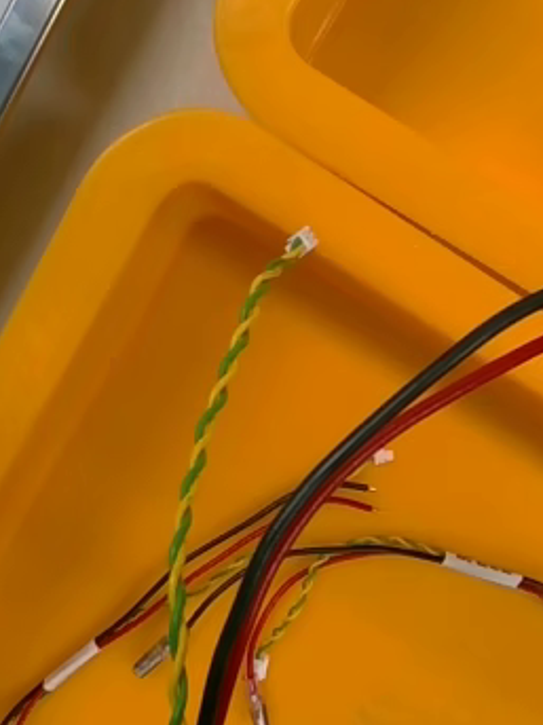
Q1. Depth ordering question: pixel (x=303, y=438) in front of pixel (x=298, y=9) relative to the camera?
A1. no

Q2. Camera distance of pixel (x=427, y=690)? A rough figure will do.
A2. That's 26 centimeters.

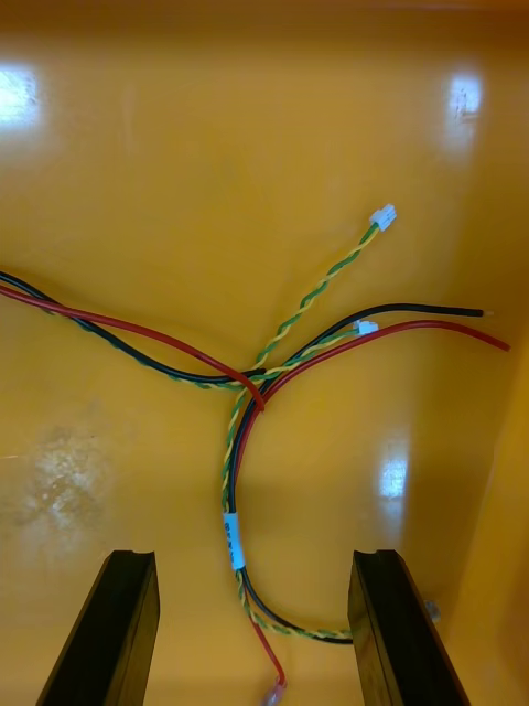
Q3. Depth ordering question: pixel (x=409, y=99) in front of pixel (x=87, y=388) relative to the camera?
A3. yes

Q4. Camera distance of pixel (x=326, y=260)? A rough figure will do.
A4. That's 11 centimeters.

